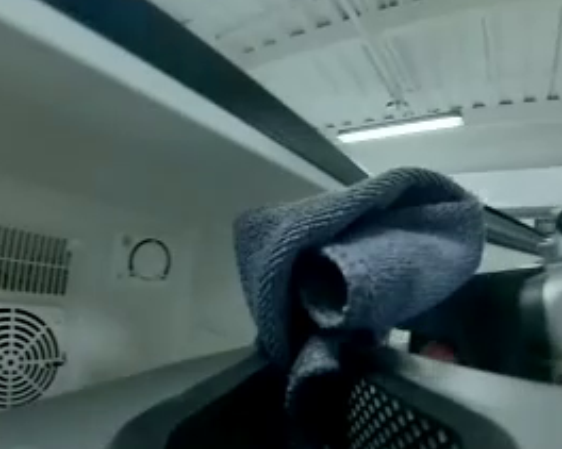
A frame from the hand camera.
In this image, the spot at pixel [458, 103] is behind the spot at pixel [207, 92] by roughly 105 inches.
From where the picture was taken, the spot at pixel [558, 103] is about 91 inches away.
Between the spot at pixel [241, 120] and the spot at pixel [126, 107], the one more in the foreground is the spot at pixel [126, 107].
